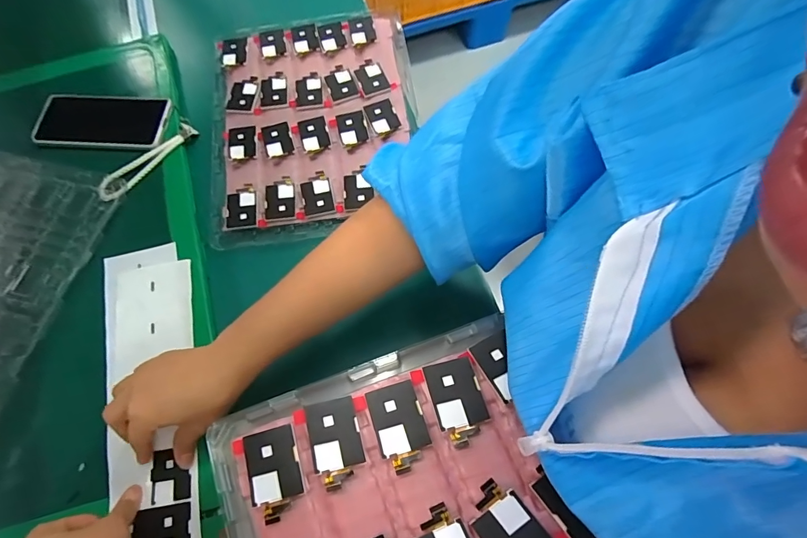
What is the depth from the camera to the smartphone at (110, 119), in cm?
50.2
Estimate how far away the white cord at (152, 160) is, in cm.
49.4
